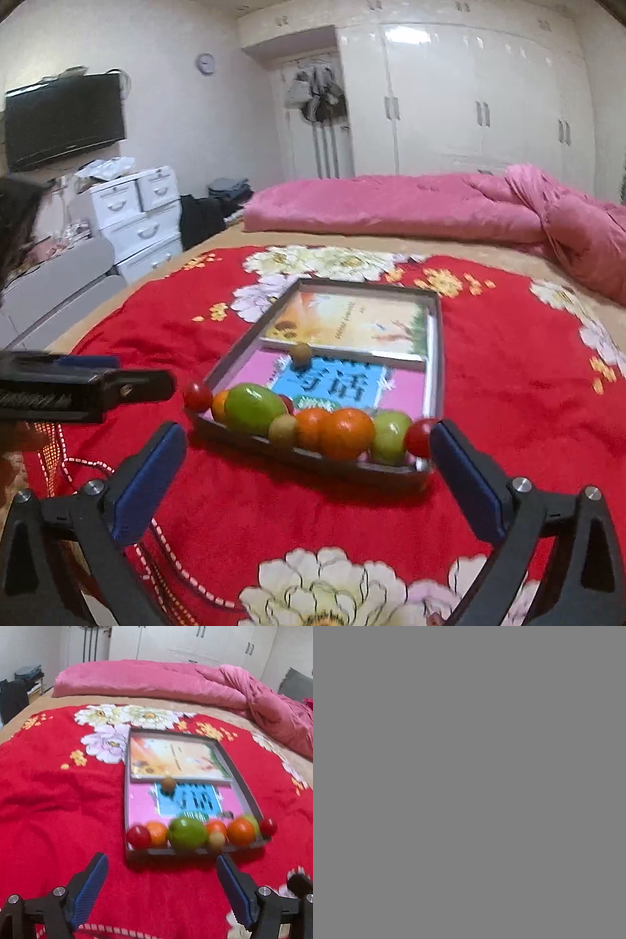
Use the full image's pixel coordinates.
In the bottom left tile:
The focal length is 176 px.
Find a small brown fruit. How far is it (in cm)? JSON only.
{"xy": [168, 783], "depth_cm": 28.7}
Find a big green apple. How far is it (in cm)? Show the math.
Pixel: (187, 834)
Edges: (179, 816), (194, 851)
Size in the image = √((194 − 179)² + (851 − 816)²) = 38 px
Actual size ≈ 4.5 cm
Depth = focal length × actual size ÷ size in the image = 176 × 4.5 ÷ 38 = 20.8 cm
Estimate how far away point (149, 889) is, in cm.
19.9
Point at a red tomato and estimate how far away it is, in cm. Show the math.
Pixel: (139, 836)
Edges: (127, 842), (150, 833)
Size in the image = √((150 − 127)² + (842 − 833)²) = 25 px
Actual size ≈ 2.7 cm
Depth = focal length × actual size ÷ size in the image = 176 × 2.7 ÷ 25 = 19.0 cm
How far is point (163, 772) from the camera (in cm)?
31.5
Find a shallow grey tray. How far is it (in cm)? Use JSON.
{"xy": [126, 796], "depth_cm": 25.9}
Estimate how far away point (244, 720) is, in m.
0.68
